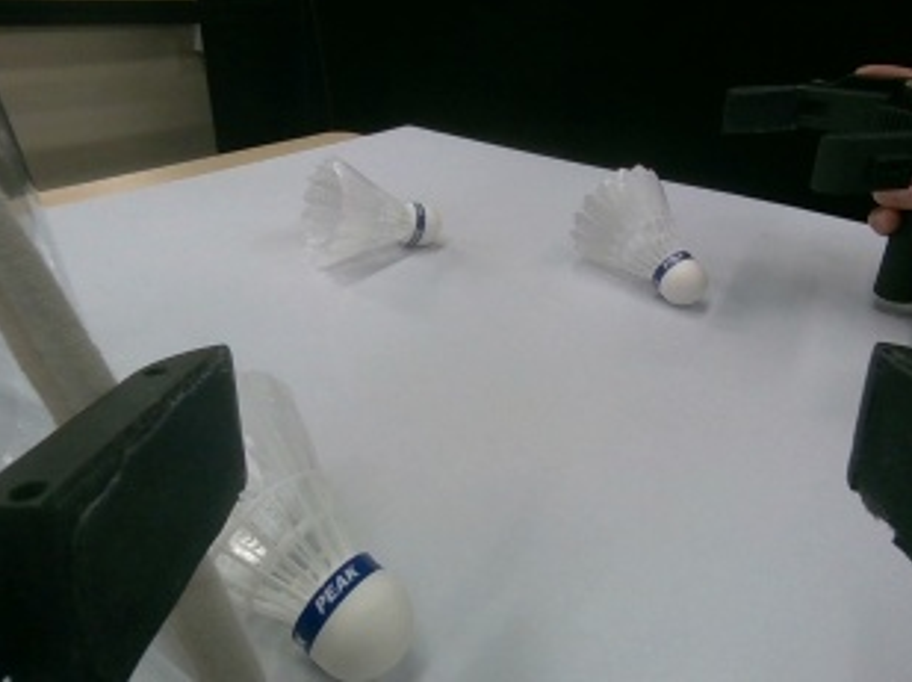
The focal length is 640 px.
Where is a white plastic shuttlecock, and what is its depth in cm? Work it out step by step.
Location: (627, 240)
Edge pixels: (599, 264), (673, 227)
Size in the image = √((673 − 599)² + (264 − 227)²) = 83 px
Actual size ≈ 4.7 cm
Distance = focal length × actual size ÷ size in the image = 640 × 4.7 ÷ 83 = 36.2 cm
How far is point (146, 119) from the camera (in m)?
1.301
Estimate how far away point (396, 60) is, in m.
1.072
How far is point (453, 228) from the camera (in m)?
0.433
